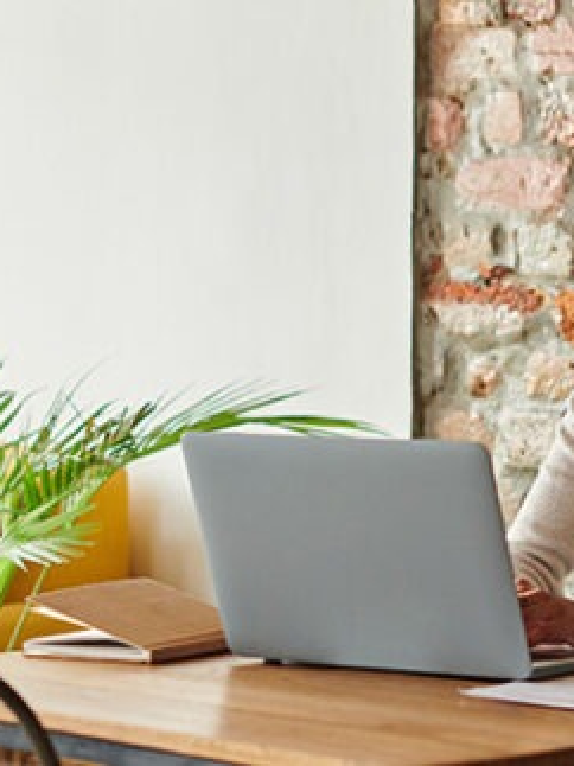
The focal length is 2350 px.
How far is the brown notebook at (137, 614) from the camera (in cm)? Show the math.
Endpoints: (34, 612), (222, 623)
Actual size ~ 19.2 cm
Apparent size = sqrt((222 - 34)**2 + (623 - 612)**2) = 188 px
Distance = focal length * actual size / apparent size = 2350 * 19.2 / 188 = 240.0 cm
